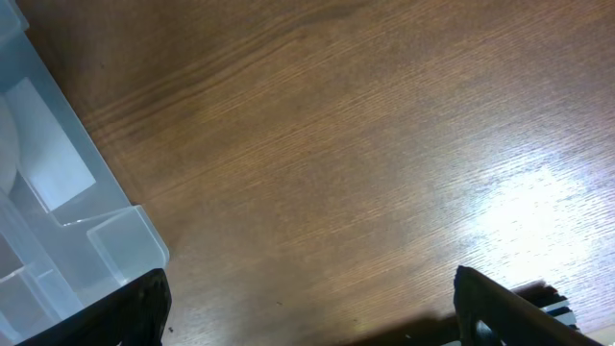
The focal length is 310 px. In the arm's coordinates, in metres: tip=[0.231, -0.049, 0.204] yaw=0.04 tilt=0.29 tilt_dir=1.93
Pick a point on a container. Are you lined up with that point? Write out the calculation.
Container: pixel (82, 243)
Spot straight below the gripper: (325, 174)
Error right in the image ≈ -0.269 m
Error up in the image ≈ -0.085 m
Image right, in the arm's axes = (cos(yaw), sin(yaw)) = (cos(0.04), sin(0.04)) = (0.999, 0.040)
Image up, in the arm's axes = (-sin(yaw), cos(yaw)) = (-0.040, 0.999)
Move = error right · image right + error up · image up = -0.269 · (0.999, 0.040) + (-0.085) · (-0.040, 0.999) = (-0.265, -0.096) m
New position = tip + move = (0.231, -0.049) + (-0.265, -0.096) = (-0.034, -0.145) m
Length of the move = √((-0.265)² + (-0.096)²) = 0.282 m
Lined up (within 0.02 m)? 0.282 ≥ 0.02, so no
